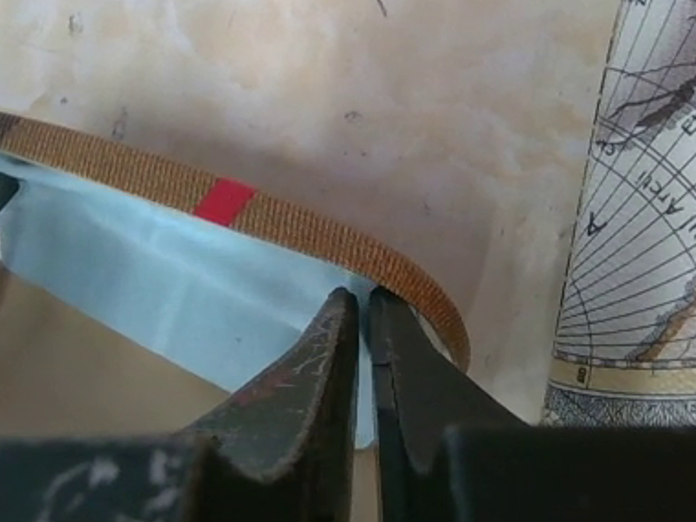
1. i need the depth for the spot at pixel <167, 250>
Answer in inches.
7.4 inches
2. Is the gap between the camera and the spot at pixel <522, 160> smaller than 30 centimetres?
yes
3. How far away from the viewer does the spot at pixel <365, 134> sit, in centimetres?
19.0 centimetres
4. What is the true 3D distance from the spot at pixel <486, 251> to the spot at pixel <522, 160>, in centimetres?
2.4 centimetres
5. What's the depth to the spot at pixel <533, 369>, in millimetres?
176 millimetres
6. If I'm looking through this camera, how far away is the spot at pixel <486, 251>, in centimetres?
17.9 centimetres
